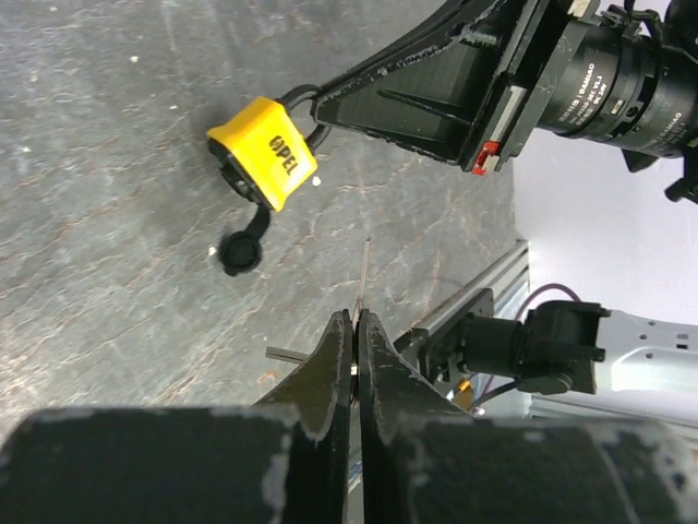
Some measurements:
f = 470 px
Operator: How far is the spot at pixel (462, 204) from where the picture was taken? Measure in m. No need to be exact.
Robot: 0.54 meters
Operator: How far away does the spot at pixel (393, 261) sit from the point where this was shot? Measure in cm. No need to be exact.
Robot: 41 centimeters
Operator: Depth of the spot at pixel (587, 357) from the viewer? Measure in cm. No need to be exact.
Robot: 42 centimeters
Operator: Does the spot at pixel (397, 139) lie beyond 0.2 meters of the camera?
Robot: yes
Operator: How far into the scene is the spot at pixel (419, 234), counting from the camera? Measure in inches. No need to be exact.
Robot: 18 inches
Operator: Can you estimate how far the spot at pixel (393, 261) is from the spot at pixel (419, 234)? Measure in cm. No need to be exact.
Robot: 5 centimeters
